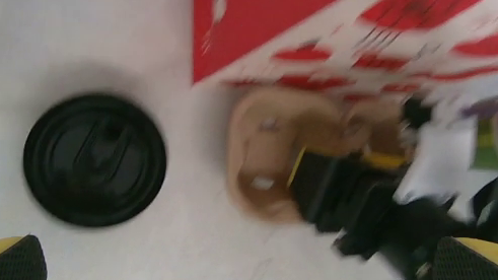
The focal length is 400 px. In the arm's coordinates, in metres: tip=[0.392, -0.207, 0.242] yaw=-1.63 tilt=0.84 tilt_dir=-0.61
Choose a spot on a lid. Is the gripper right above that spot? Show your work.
Lid: at (94, 150)
Where the gripper would land: (88, 223)
Offset right in the image ≈ 0.003 m
Offset up in the image ≈ 0.048 m
Image right, in the arm's axes = (cos(yaw), sin(yaw)) = (cos(-1.63), sin(-1.63)) = (-0.059, -0.998)
Image up, in the arm's axes = (-sin(yaw), cos(yaw)) = (0.998, -0.059)
Move = offset right × image right + offset up × image up = 0.003 × (-0.059, -0.998) + 0.048 × (0.998, -0.059) = (0.048, -0.006) m
Target = tip + move = (0.392, -0.207) + (0.048, -0.006) = (0.440, -0.213) m
Length of the move = √(0.048² + (-0.006)²) = 0.048 m
Lined up (within 0.02 m)? 0.048 ≥ 0.02, so no
